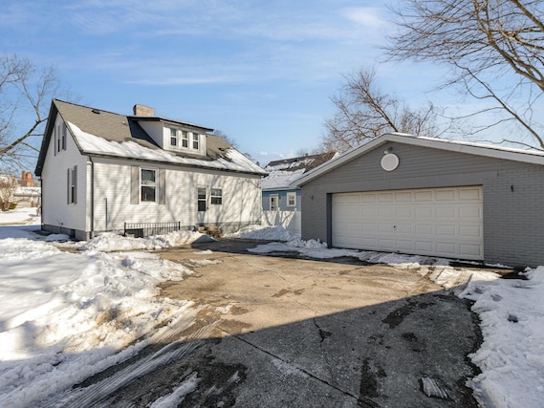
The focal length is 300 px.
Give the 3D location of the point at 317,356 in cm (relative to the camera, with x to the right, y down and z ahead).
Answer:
(51, 173, 339)

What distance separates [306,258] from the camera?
984 cm

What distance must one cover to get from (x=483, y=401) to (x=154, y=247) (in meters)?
11.0

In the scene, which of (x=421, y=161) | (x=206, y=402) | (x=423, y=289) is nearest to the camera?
(x=206, y=402)

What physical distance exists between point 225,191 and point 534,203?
13643mm

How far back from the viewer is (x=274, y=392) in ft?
9.00

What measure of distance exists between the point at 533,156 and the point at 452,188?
206cm

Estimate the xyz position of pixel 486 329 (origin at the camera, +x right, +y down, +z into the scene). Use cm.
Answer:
(291, 170, 416)

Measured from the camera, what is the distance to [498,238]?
849cm

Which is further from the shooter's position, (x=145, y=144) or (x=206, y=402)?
(x=145, y=144)

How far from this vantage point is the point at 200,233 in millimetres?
14334

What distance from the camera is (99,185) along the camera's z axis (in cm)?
1254

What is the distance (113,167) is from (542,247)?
1511 cm

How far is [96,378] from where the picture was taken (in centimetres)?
294

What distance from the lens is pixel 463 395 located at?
110 inches

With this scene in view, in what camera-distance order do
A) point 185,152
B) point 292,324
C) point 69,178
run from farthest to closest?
point 185,152 > point 69,178 > point 292,324

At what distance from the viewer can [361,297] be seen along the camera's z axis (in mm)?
5651

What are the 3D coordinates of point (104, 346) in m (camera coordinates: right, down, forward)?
(-2.00, 1.70, 3.51)

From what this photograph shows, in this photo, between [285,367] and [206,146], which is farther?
[206,146]

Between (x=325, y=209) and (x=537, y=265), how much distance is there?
21.2 ft

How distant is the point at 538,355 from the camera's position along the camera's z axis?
3256mm

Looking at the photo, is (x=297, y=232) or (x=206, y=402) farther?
(x=297, y=232)

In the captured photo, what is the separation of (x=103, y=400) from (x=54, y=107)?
16.6 meters
